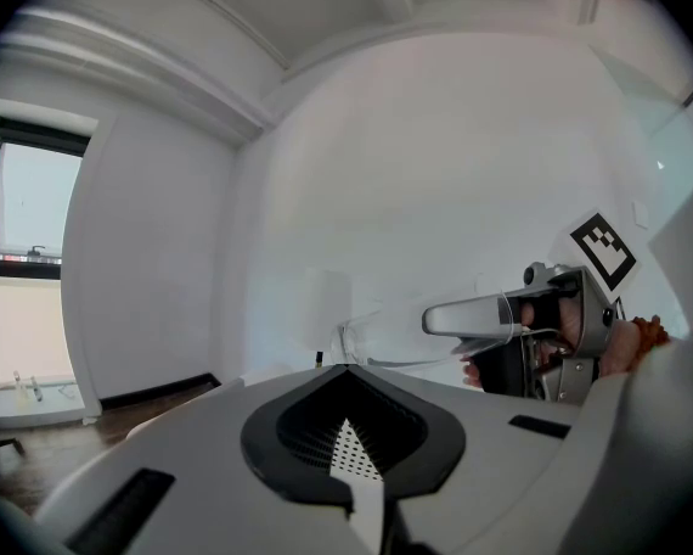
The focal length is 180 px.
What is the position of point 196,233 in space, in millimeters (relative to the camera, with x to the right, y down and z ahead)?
(-1072, -313, 1074)

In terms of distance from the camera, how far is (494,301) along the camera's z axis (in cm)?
11.4

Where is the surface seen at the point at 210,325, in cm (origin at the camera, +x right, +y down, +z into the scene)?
(-108.5, 39.2, 125.4)

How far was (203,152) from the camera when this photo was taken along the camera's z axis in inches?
37.99

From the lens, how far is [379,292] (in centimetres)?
64.1

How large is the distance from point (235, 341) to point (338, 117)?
144.6 cm

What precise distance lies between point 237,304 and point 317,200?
31.88 inches

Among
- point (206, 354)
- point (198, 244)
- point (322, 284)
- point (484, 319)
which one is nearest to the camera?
point (484, 319)

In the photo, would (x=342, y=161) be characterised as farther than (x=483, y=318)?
Yes

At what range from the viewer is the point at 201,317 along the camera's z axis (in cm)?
118.4

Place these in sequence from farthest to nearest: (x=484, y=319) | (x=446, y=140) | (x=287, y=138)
(x=287, y=138) > (x=446, y=140) > (x=484, y=319)

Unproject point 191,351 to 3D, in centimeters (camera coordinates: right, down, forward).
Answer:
(-120.5, 58.2, 112.6)

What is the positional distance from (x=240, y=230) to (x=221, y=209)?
0.38m

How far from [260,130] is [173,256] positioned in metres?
1.06

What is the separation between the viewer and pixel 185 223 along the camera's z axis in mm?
991

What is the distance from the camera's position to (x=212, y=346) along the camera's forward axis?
1.26 metres

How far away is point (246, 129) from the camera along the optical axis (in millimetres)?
976

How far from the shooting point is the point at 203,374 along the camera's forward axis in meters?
1.22

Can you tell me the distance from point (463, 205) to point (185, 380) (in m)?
2.04

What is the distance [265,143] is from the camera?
99.3cm

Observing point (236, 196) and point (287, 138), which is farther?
point (236, 196)

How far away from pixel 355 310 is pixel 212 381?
1550 millimetres

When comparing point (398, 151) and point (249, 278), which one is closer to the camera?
point (398, 151)
